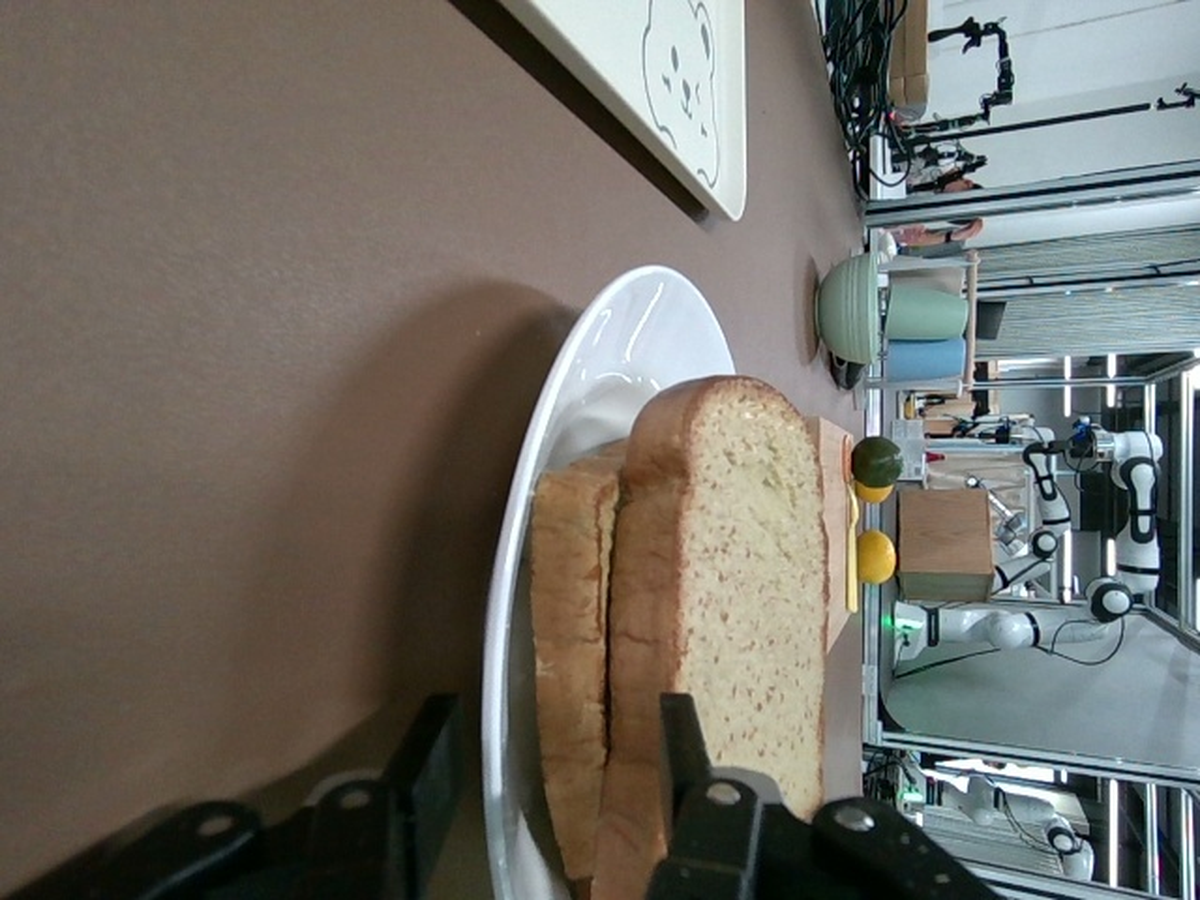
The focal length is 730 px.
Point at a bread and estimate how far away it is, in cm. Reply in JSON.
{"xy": [576, 497], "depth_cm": 16.8}
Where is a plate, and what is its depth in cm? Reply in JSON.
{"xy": [647, 336], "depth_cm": 24.1}
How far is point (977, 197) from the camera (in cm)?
123.8
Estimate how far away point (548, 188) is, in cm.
22.6
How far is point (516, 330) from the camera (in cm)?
20.8
